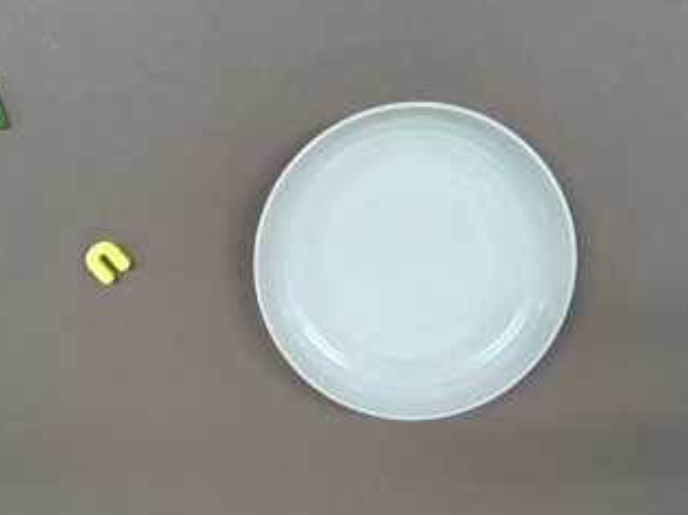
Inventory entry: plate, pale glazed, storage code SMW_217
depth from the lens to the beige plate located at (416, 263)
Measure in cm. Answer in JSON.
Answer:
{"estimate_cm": 55.0}
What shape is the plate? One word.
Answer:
Round
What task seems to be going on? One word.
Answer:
Unclear
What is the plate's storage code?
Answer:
The plate's storage code is SMW_217.
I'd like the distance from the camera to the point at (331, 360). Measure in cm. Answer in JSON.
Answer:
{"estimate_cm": 55.6}
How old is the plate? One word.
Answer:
Unknown
